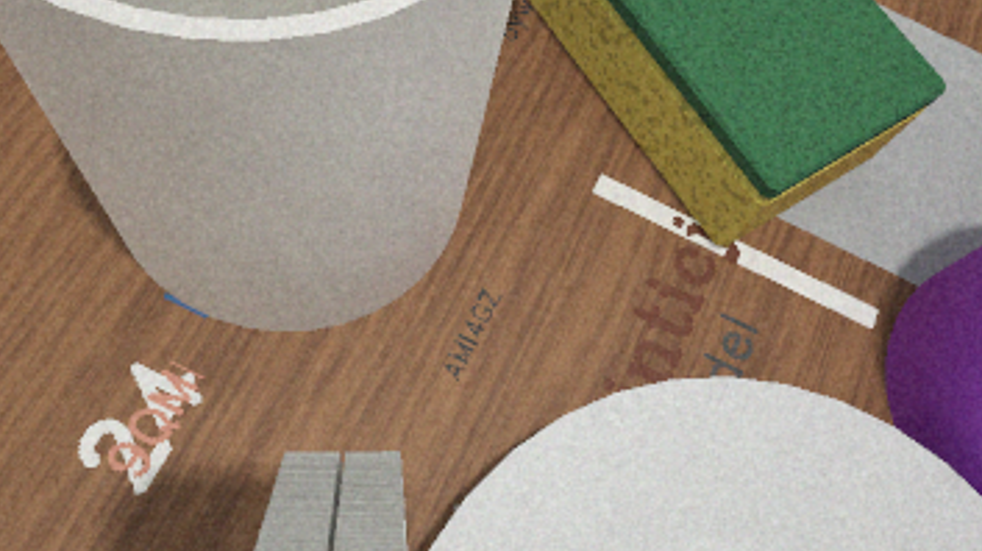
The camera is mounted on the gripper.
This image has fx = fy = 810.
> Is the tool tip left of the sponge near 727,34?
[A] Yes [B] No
A
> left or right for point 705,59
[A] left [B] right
B
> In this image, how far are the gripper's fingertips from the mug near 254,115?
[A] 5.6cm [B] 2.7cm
A
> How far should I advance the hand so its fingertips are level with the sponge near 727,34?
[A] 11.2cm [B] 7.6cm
A
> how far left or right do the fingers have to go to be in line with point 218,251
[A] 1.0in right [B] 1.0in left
B
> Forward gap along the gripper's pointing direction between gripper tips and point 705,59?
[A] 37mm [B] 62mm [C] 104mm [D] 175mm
C
